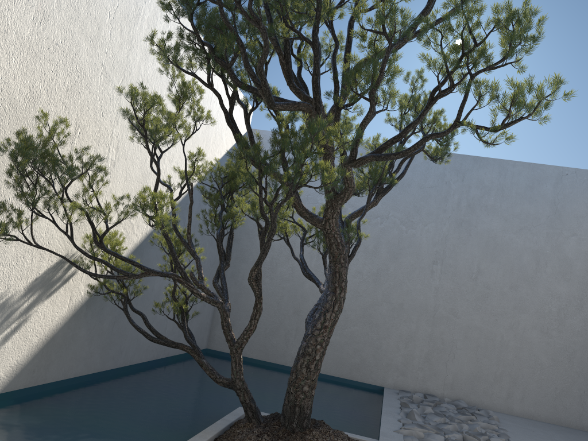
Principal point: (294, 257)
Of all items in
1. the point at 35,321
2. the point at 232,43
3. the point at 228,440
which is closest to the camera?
the point at 232,43

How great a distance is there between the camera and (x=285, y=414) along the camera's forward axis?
9.55 ft

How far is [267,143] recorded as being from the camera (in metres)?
6.24

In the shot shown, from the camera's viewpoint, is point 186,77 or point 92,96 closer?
point 92,96

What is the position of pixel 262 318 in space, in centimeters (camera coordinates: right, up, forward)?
(-37, -73, 604)

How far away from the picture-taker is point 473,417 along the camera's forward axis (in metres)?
4.70

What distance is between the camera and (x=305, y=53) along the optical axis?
10.0 ft

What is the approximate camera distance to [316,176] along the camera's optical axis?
2.31 metres

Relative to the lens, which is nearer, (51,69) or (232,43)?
(232,43)

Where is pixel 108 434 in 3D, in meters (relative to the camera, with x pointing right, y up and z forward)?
(-0.99, -0.94, 2.71)

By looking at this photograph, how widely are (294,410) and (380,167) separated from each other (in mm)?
1644

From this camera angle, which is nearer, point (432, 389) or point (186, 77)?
point (186, 77)

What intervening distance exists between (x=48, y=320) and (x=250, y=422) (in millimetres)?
1430

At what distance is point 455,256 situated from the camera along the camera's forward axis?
5692mm

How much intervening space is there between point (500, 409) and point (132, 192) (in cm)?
434

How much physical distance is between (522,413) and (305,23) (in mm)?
4479

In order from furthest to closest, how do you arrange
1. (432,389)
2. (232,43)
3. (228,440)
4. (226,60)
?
(432,389)
(228,440)
(226,60)
(232,43)

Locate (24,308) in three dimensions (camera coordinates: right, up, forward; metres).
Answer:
(-1.58, -0.30, 2.98)

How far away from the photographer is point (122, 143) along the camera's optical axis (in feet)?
12.0

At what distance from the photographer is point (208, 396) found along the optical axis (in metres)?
3.95

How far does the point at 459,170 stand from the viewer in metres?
5.78

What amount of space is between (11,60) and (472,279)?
15.6ft

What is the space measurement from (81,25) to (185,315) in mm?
1923
